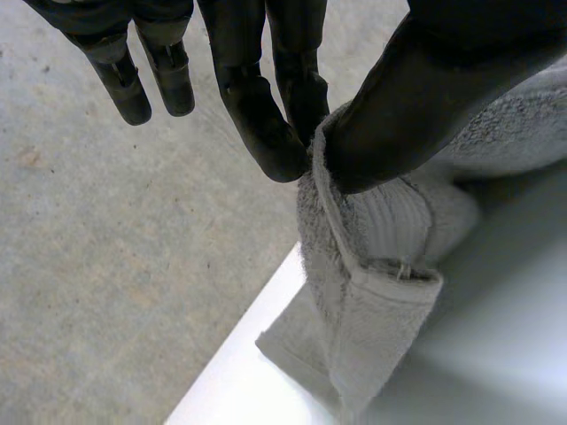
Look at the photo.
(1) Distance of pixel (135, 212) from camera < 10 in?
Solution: Nope
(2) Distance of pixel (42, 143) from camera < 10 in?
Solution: Nope
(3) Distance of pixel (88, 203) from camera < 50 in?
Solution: Yep
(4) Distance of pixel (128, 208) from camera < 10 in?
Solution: Nope
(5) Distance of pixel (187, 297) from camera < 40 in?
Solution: Yep
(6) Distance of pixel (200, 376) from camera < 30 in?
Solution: Yep
